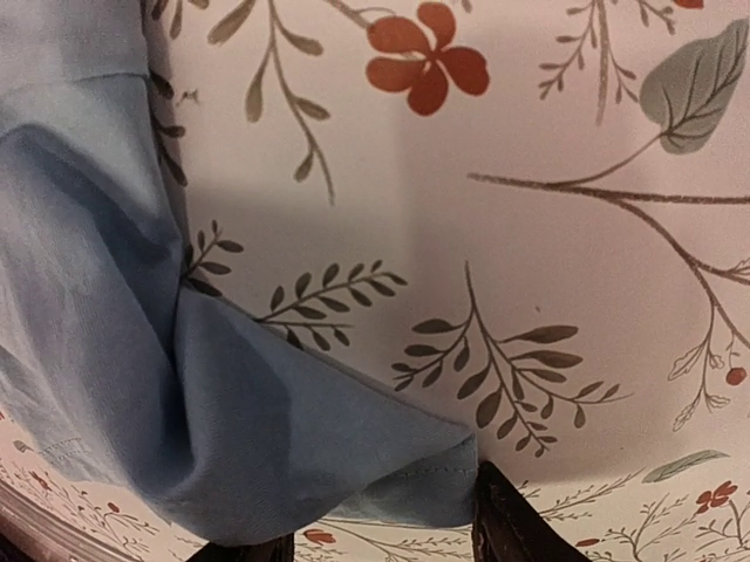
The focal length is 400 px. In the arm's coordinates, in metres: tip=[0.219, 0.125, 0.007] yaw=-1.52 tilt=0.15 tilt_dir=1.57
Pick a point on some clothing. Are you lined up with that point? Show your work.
Clothing: pixel (147, 386)
Going straight down, the gripper lands at: (382, 482)
Offset right in the picture ≈ -0.037 m
Offset up in the picture ≈ 0.046 m
Picture right, in the arm's axes = (cos(yaw), sin(yaw)) = (cos(-1.52), sin(-1.52)) = (0.051, -0.999)
Picture up, in the arm's axes = (-sin(yaw), cos(yaw)) = (0.999, 0.051)
Move = offset right × picture right + offset up × picture up = -0.037 × (0.051, -0.999) + 0.046 × (0.999, 0.051) = (0.044, 0.039) m
New position = tip + move = (0.219, 0.125) + (0.044, 0.039) = (0.263, 0.164) m
Distance to move = √(0.044² + 0.039²) = 0.059 m
Lined up (within 0.02 m)? 0.059 ≥ 0.02, so no
